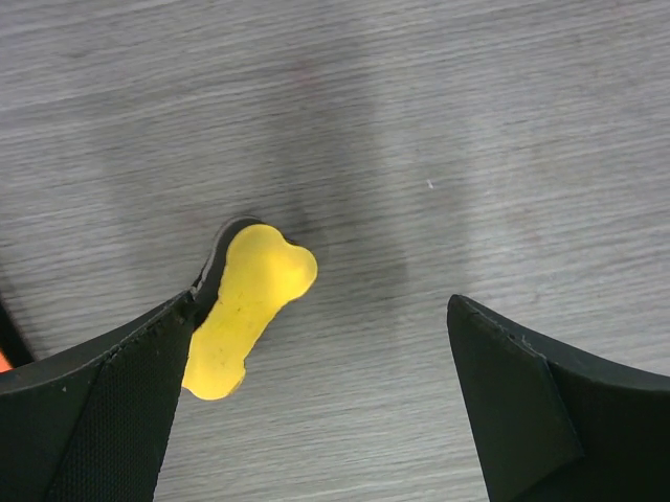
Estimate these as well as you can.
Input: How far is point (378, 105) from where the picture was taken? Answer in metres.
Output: 0.164 metres.
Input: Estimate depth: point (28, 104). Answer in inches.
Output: 6.4 inches.
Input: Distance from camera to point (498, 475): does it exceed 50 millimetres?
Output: Yes.
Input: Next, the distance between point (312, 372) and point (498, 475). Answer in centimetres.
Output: 10.0 centimetres.
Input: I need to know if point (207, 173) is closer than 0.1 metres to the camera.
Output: No.
